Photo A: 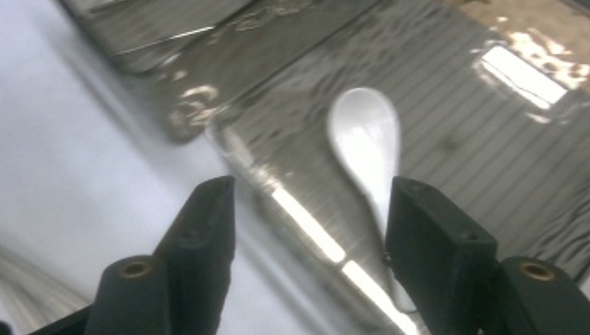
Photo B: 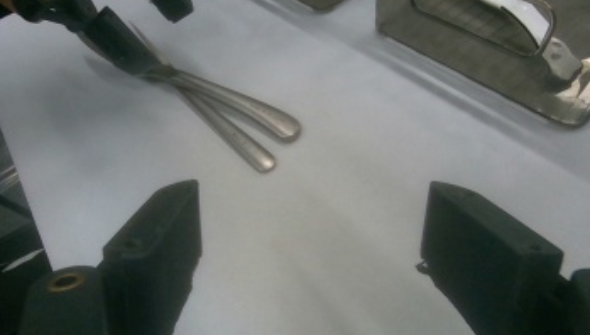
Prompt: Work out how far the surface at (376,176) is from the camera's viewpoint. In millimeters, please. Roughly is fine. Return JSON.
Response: {"answer_mm": 209}

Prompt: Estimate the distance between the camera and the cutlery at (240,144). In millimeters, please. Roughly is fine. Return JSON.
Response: {"answer_mm": 236}

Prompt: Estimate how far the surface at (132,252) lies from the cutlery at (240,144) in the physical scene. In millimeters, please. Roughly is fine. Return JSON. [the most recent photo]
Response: {"answer_mm": 175}

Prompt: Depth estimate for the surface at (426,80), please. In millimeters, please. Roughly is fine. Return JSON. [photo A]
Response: {"answer_mm": 271}

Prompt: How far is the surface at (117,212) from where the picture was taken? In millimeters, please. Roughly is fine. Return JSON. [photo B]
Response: {"answer_mm": 220}

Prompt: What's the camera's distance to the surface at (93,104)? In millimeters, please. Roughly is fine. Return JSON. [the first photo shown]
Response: {"answer_mm": 262}

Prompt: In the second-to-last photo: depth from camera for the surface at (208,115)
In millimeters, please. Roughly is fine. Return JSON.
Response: {"answer_mm": 257}

